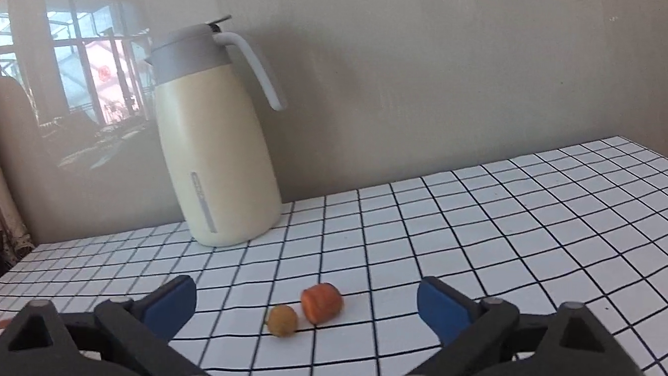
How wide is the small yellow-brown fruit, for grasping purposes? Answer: I'd estimate 2.7 cm.
